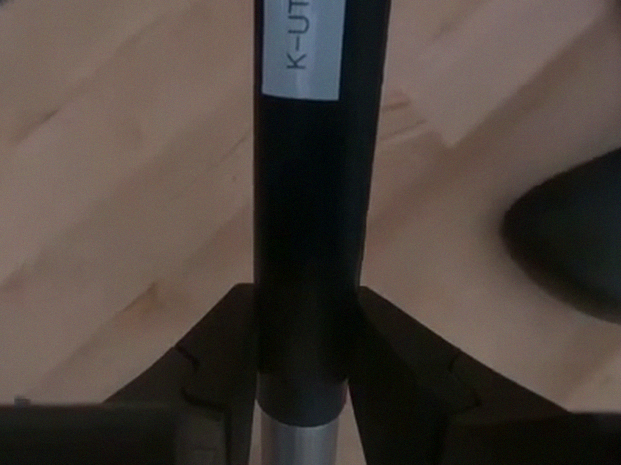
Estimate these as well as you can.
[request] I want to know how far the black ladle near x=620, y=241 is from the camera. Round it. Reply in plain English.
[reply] Estimated at 24 cm.
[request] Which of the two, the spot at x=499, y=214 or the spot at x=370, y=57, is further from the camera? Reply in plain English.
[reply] I'd go with the spot at x=499, y=214.
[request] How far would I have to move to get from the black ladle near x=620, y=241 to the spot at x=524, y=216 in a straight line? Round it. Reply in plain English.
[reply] Approximately 4 cm.
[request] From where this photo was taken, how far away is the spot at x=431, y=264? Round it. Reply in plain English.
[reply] The camera is 27 cm from the spot at x=431, y=264.
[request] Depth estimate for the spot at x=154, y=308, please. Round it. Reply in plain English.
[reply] 24 cm, roughly.
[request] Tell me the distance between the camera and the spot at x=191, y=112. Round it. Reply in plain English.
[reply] I'd estimate 24 cm.
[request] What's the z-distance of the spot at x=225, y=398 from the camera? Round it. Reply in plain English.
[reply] The depth is 6 cm.
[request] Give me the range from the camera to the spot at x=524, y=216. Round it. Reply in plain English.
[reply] Somewhere near 25 cm.
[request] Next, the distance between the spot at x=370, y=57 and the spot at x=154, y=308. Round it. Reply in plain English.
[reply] Somewhere around 19 cm.
